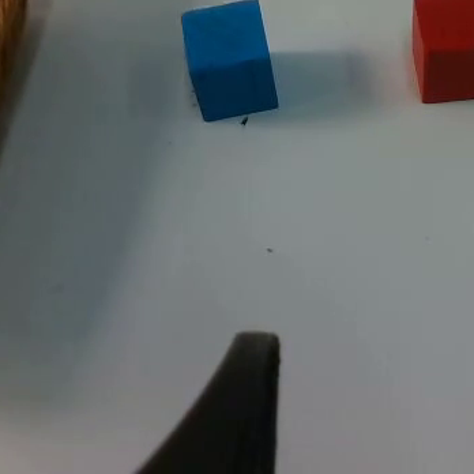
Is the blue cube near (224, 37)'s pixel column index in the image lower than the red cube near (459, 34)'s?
yes
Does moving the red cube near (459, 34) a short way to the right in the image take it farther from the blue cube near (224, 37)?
yes
